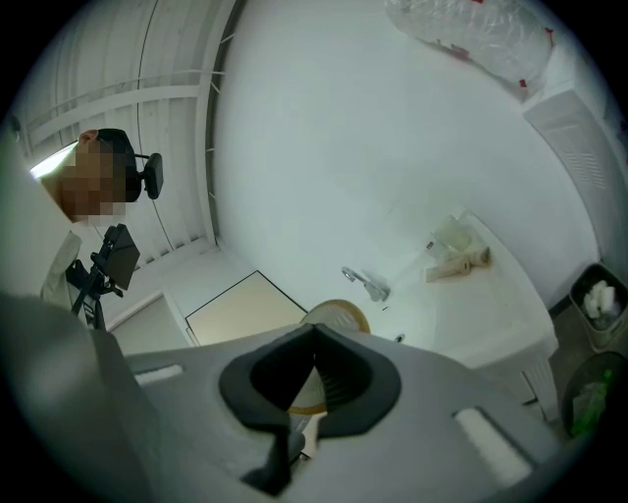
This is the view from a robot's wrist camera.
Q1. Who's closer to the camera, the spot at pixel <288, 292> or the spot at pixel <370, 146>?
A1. spot at pixel <370, 146>

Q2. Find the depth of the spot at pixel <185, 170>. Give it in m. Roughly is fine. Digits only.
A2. 1.1

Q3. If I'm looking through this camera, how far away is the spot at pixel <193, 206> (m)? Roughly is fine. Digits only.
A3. 1.5

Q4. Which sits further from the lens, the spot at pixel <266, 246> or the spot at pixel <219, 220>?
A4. spot at pixel <219, 220>

